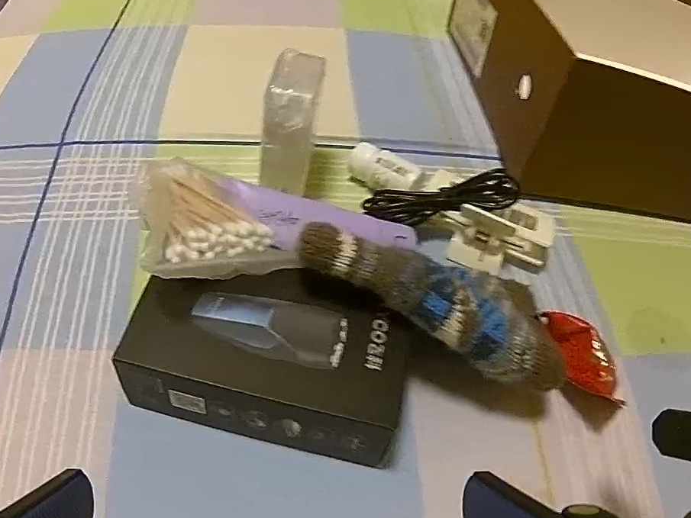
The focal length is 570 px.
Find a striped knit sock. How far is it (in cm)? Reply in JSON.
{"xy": [433, 304], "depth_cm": 24.0}
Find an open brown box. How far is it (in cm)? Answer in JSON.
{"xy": [636, 98], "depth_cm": 28.8}
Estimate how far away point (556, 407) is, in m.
0.29
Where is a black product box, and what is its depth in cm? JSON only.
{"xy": [267, 371], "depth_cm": 24.1}
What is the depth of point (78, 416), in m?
0.27
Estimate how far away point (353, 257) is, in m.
0.24
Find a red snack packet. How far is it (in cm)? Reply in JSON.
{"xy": [588, 352], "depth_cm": 27.0}
